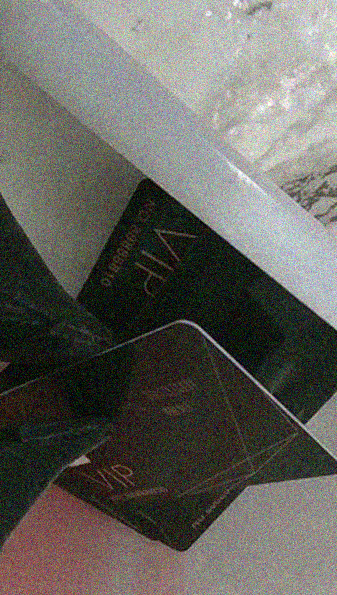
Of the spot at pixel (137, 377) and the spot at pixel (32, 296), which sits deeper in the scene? the spot at pixel (137, 377)
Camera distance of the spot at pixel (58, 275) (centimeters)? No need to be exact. 17 centimetres
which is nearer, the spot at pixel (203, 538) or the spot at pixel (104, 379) the spot at pixel (104, 379)
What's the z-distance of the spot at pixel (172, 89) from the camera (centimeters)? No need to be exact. 16 centimetres
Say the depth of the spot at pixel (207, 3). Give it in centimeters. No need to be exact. 16 centimetres
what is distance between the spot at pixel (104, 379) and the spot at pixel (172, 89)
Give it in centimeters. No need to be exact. 8 centimetres
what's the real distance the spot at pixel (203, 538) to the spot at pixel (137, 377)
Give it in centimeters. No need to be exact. 8 centimetres
